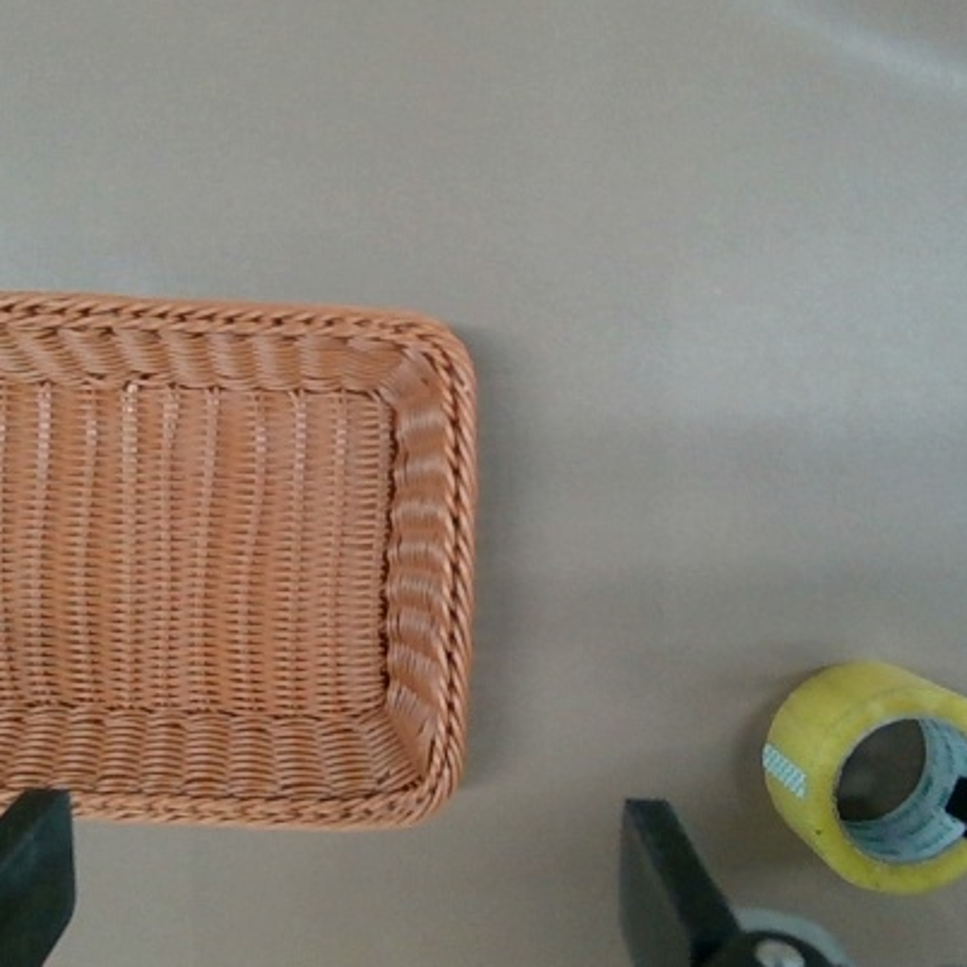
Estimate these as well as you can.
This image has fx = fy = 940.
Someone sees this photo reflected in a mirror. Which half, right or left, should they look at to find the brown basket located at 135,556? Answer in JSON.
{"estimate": "right"}
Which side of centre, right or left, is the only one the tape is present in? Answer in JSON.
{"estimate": "right"}
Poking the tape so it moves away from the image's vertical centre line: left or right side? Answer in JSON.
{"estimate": "left"}
